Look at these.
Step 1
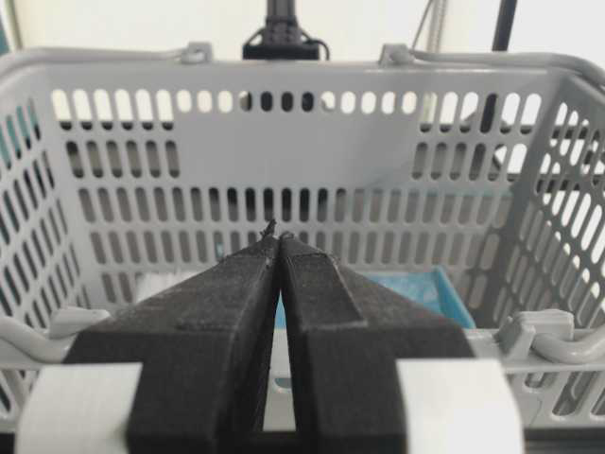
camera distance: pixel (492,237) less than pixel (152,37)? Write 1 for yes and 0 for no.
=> 1
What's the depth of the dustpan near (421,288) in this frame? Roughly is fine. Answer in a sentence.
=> The depth is 481mm.
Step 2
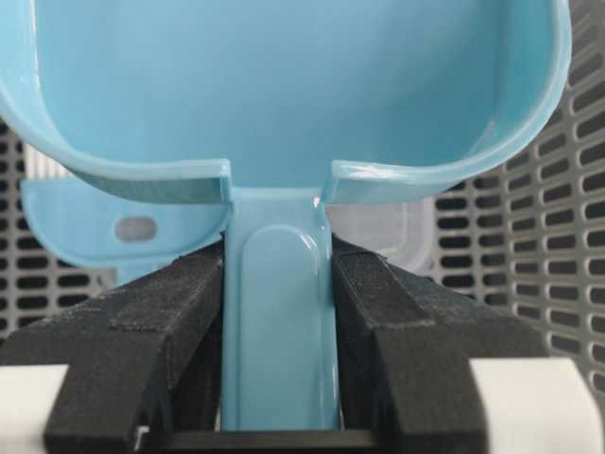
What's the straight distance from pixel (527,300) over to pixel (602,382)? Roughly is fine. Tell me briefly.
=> Estimated: 78mm.
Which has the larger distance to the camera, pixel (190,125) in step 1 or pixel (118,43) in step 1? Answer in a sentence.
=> Pixel (118,43) in step 1 is the more distant one.
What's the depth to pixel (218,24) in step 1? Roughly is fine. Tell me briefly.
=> About 1132mm.
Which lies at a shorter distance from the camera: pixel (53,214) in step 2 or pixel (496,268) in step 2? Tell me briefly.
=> Going with pixel (53,214) in step 2.
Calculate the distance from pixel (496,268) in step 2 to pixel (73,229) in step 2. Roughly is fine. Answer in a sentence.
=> It's about 286mm.
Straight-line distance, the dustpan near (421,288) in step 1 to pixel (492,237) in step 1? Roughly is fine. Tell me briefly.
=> Roughly 115mm in a straight line.
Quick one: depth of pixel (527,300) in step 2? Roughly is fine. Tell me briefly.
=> Maybe 394mm.
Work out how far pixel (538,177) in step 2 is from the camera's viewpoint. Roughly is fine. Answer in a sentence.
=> That's 384mm.
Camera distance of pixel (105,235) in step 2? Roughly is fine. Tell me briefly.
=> Around 356mm.
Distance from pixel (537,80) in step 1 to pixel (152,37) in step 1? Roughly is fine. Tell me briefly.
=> Straight line: 860mm.
